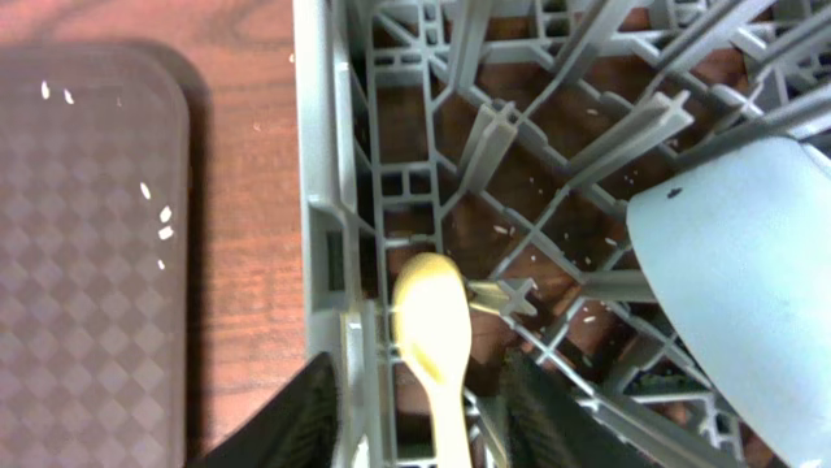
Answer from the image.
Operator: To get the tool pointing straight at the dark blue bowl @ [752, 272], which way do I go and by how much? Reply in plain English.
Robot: Go 3.6 inches to the right and 0.6 inches up.
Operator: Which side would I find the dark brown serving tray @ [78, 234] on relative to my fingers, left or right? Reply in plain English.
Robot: Left for the dark brown serving tray.
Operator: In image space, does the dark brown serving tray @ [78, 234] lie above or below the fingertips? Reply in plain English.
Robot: In the image, the dark brown serving tray @ [78, 234] is above the fingertips.
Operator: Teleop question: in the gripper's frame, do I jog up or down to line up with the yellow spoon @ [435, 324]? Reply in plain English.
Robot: In the gripper frame, pointing straight at the yellow spoon @ [435, 324] requires the gripper to move down.
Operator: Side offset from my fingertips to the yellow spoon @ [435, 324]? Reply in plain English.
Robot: My estimate is 0.4 inches to the right.
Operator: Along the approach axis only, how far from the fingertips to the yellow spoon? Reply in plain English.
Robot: About 2.6 inches.
